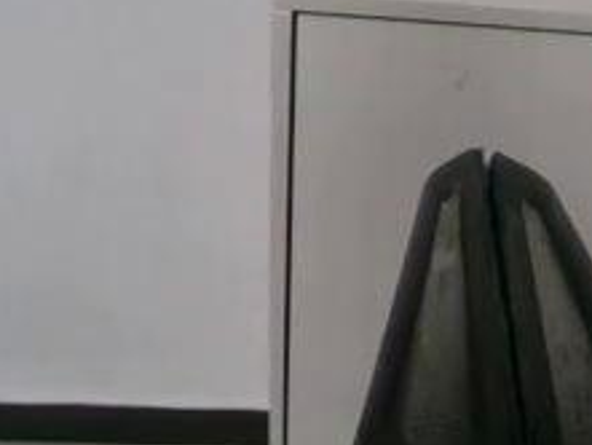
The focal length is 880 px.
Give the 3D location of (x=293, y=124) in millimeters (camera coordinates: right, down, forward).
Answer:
(0, -40, 360)

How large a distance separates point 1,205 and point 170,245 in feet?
0.429

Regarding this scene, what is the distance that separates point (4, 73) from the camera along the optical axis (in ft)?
2.085

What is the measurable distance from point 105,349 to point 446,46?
1.847ft

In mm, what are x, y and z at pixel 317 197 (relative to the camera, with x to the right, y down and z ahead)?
(11, -11, 386)

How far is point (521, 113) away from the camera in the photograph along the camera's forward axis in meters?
0.358

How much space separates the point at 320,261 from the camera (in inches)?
16.24

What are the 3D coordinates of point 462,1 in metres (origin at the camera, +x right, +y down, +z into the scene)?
(0.064, -0.084, 0.328)

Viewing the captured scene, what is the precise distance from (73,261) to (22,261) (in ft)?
0.134

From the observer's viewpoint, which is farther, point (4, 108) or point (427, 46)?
point (4, 108)

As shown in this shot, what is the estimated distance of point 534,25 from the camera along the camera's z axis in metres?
0.331

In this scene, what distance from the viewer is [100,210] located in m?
0.710

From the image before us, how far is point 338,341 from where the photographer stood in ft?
1.486

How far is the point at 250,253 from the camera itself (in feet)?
2.404

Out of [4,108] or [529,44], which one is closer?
[529,44]

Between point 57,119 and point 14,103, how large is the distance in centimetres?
3.0

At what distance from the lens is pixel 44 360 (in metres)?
0.832

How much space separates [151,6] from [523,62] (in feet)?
1.054

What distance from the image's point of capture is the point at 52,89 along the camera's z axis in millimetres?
640

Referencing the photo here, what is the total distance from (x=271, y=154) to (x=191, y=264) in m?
0.390
